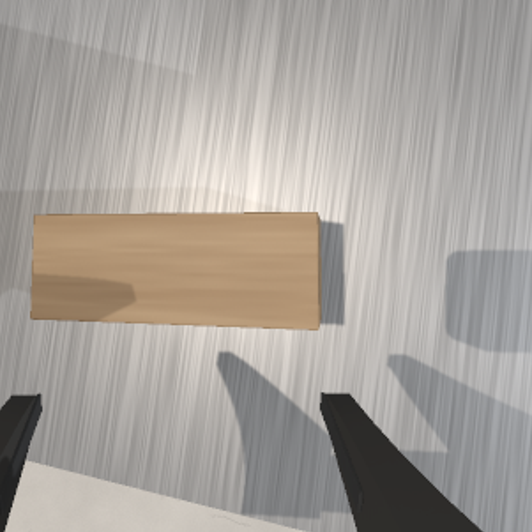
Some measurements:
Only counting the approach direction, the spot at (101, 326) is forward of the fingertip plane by 5.3 in.
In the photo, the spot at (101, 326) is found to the left of the gripper.
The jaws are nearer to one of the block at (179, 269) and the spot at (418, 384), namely the block at (179, 269).
